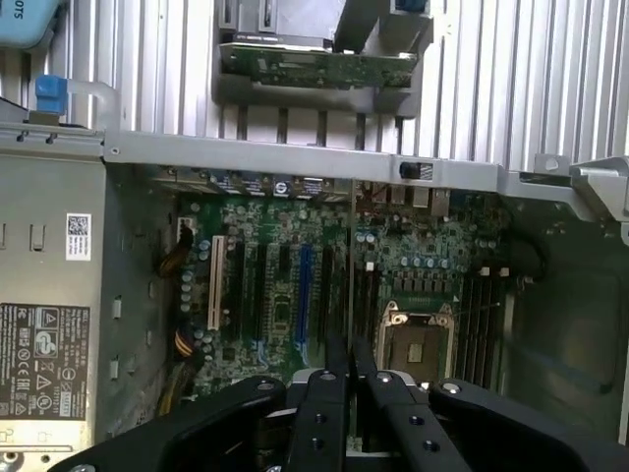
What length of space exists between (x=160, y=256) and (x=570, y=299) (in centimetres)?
34.3

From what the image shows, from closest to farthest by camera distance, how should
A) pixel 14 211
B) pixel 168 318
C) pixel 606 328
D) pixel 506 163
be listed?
pixel 14 211 < pixel 606 328 < pixel 168 318 < pixel 506 163

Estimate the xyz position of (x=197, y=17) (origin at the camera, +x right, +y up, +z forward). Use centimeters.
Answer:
(-11.3, 21.6, 37.0)

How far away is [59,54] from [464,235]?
424 mm

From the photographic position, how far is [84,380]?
0.708ft

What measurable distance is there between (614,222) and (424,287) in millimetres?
161

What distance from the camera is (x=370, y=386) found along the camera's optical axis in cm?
10.7

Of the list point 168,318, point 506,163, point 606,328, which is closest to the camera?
point 606,328

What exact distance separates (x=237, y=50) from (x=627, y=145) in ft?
1.40

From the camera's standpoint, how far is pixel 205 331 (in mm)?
365

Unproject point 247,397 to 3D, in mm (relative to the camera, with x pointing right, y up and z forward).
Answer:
(-17, -40, 97)

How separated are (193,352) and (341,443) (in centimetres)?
27.0

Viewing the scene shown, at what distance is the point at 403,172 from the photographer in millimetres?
225

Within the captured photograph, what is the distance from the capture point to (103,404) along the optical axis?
0.23 metres

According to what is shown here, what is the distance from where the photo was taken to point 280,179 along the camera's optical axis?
0.24 meters

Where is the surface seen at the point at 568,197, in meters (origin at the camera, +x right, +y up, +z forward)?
(0.167, 0.029, 0.252)

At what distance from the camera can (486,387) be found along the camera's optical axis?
1.297 ft

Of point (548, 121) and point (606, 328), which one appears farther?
point (548, 121)

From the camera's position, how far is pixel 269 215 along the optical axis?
1.202ft

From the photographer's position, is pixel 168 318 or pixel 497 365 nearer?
pixel 168 318

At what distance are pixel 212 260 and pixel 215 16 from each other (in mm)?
236

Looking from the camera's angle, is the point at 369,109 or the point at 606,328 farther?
the point at 369,109

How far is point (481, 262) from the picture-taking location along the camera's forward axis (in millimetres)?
388
